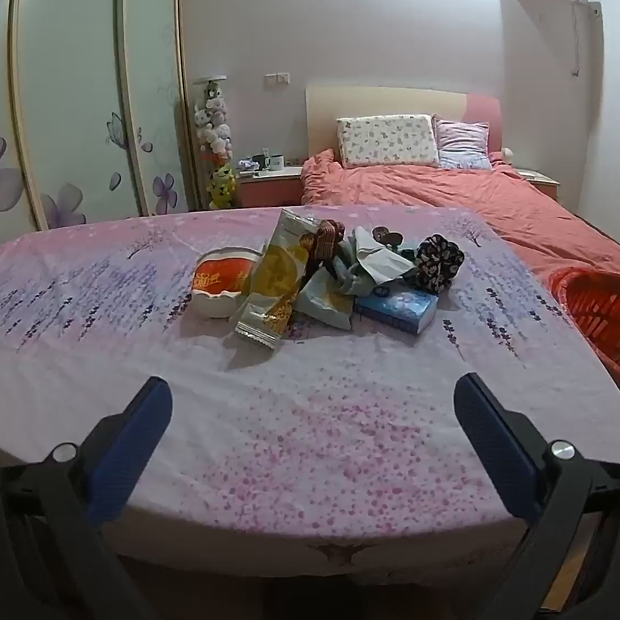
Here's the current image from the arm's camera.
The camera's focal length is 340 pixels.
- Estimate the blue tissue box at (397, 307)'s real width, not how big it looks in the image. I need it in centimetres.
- 6.9 cm
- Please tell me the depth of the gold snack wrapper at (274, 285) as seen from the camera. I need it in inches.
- 13.4 in
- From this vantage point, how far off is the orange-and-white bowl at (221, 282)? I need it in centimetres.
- 37.4 cm
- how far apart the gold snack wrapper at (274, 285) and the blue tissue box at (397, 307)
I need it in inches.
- 4.9 in
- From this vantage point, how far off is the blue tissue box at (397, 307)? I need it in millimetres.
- 334 mm
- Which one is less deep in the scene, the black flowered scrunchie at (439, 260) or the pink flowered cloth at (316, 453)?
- the pink flowered cloth
